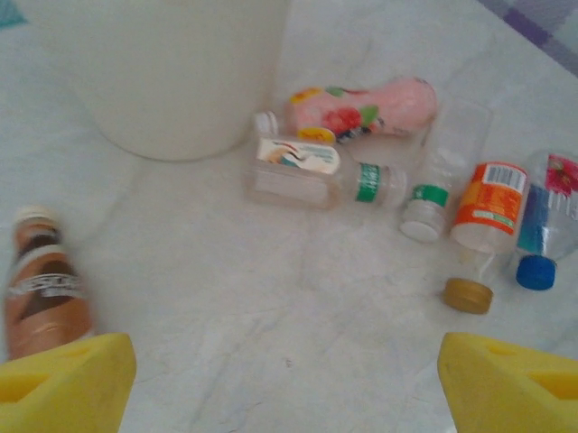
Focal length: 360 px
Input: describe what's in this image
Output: Several plastic bottles lie on a pale marbled floor near a large white container, with two yellow gripper fingertips at the bottom corners.
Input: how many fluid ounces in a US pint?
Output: There are 16 US fluid ounces in a US pint.
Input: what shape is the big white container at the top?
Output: It's round, like a cylinder that narrows toward the base.
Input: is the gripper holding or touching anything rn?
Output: It doesn't look like it's holding anything, the yellow fingers are open with only bare floor between them.
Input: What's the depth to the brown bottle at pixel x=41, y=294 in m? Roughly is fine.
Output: 0.26
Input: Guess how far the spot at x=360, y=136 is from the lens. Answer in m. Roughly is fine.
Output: 0.42
